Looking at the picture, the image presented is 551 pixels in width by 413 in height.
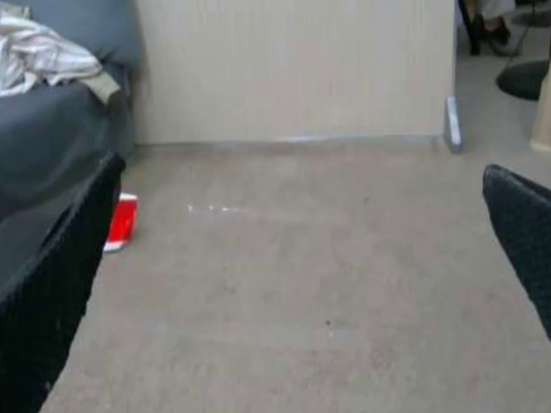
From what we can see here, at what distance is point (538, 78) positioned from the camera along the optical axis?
1693 mm

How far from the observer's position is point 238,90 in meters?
1.53

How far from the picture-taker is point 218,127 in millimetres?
1592

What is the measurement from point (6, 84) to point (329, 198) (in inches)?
39.27

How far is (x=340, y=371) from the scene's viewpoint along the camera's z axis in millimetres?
716

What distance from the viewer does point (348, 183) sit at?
4.070ft

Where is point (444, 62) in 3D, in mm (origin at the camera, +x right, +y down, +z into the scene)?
(538, -346, 1352)

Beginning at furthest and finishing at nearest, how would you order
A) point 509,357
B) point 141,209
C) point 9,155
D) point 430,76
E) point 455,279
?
point 430,76 > point 141,209 > point 9,155 > point 455,279 > point 509,357

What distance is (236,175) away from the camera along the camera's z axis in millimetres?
1362

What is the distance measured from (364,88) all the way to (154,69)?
0.77 meters

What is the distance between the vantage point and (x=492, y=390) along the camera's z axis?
2.132 ft

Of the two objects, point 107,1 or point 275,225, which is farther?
point 107,1

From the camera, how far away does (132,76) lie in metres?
1.60

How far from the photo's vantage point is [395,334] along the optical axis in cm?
76.9

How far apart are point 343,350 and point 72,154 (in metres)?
0.93

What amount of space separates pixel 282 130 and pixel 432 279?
2.611 feet

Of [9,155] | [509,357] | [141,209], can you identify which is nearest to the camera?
[509,357]

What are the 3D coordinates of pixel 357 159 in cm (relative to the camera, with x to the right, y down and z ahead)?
(26.0, -11.1, 134.9)

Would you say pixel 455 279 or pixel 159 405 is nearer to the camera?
pixel 159 405

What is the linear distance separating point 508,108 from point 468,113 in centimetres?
15.2

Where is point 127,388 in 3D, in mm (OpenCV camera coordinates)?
(-256, 236, 745)

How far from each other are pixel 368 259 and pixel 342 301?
0.443 feet

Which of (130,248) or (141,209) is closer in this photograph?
(130,248)
